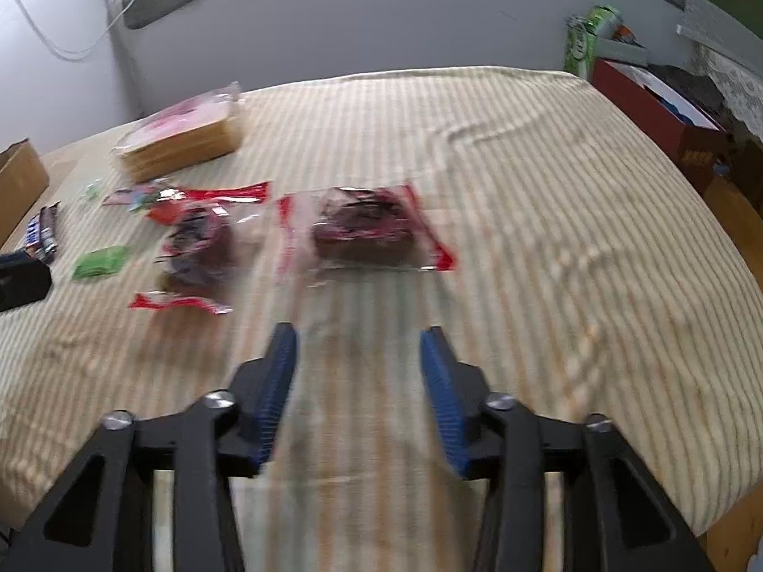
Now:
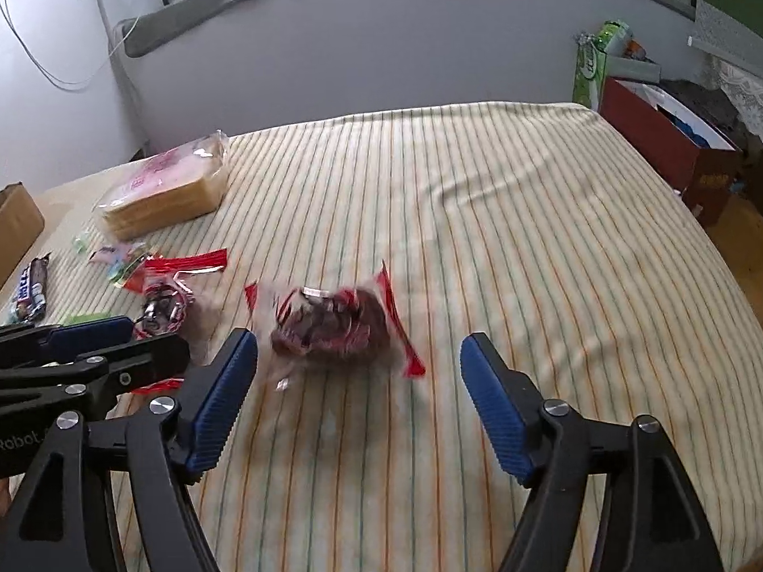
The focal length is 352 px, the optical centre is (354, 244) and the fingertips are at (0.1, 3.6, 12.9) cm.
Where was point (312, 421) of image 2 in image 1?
[349, 314]
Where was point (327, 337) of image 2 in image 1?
[366, 227]
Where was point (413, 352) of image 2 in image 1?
[440, 248]
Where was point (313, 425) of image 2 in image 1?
[350, 317]
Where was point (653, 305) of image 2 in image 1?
[645, 229]
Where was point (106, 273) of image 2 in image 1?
[123, 211]
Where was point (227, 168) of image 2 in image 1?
[243, 116]
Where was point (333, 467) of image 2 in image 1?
[373, 355]
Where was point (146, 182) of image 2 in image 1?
[167, 124]
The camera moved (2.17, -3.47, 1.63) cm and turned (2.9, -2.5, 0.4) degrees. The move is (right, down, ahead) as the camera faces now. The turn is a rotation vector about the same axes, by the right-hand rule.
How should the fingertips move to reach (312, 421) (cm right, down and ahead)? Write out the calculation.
Same point in image 1: (349, 314)
Lens distortion: too large to triangulate
Estimated depth ≈ 13.0 cm
Right of the camera ≈ -1.7 cm
Down from the camera ≈ 7.3 cm
Offset = (right, down, depth) - fingertips = (-1.7, 7.3, 13.0) - (0.1, 3.6, 12.9) = (-1.8, 3.7, 0.1) cm
If I closed now, would that point be between the fingertips? no
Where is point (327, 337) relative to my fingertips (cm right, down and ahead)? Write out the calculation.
Same point in image 1: (366, 227)
Lens distortion: small
Corrected for the turn = (366, 227) rotated by (-2.9, 2.5, -0.4) degrees = (381, 245)
Parallax in y = 245 - 337 = -92 px
Pixels from centre = 245 - 244 = 1 px
Depth = (focal length · move down - pixels from centre · move ahead) / parallax = (352 · (-3.47) - 1 · 1.63) / (-92) = (-1221.44 - 1.63) / (-92) = -1223.07 / (-92) = 13.3 cm
Right of the camera = (x - centre x) · depth / focal length = (327 - 354) · 13.3 / 352 = -1.0 cm
Down from the camera = (y - centre y) · depth / focal length = (337 - 244) · 13.3 / 352 = 3.5 cm
Offset = (right, down, depth) - fingertips = (-1.0, 3.5, 13.3) - (0.1, 3.6, 12.9) = (-1.1, -0.1, 0.4) cm
If I closed now, would that point be between the fingertips? yes
